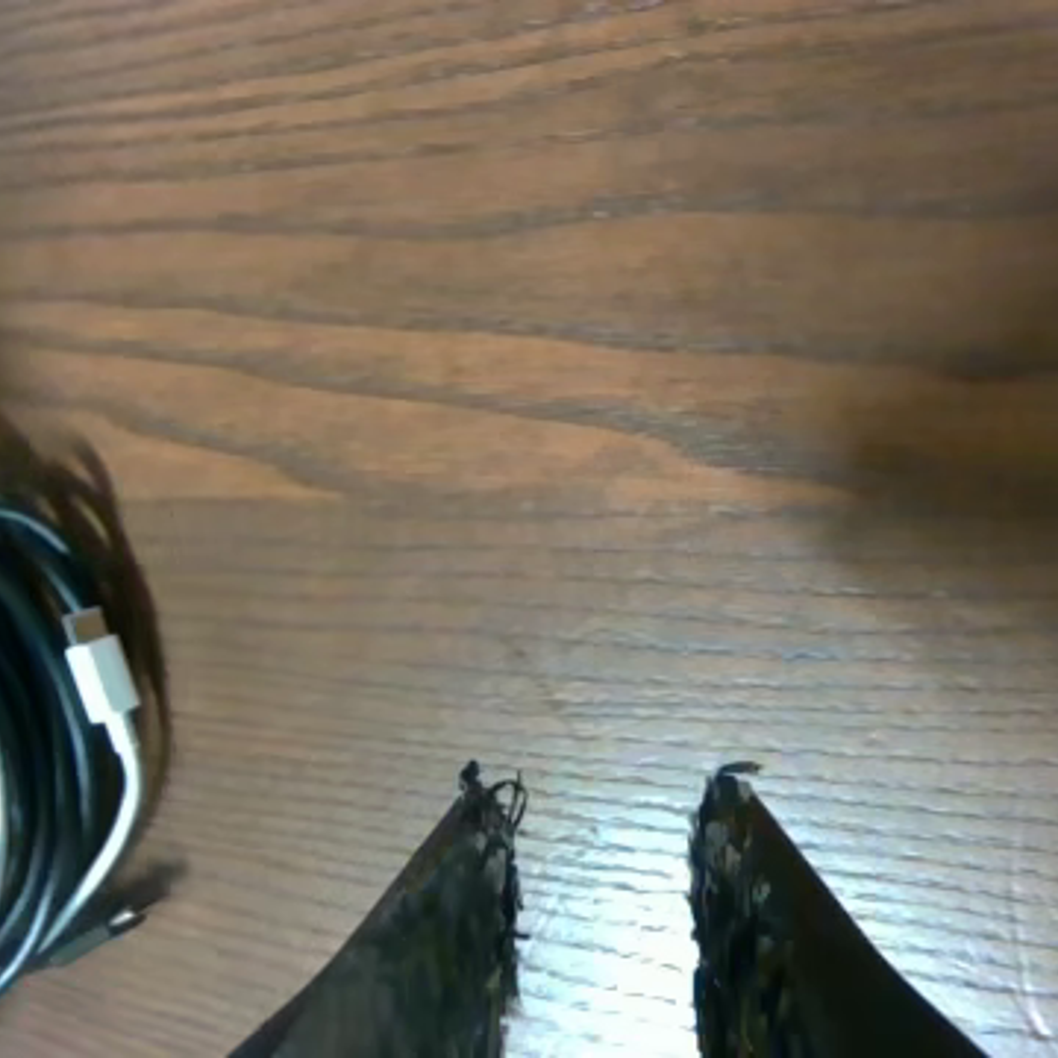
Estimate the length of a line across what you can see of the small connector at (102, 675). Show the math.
Actual span ≈ 2.4 cm
Edge pixels: (79, 611), (117, 716)
Span in the image = √((117 - 79)² + (716 - 611)²) = 112 px
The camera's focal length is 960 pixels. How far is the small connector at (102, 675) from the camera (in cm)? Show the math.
Distance from the camera = focal length · actual span / span in the image = 960 · 2.4 / 112 = 20.6 cm
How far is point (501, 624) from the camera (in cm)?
18.1
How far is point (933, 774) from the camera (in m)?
0.152
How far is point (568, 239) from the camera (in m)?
0.177
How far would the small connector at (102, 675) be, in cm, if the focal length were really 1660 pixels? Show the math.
Distance from the camera = focal length · actual span / span in the image = 1660 · 2.4 / 112 = 35.6 cm
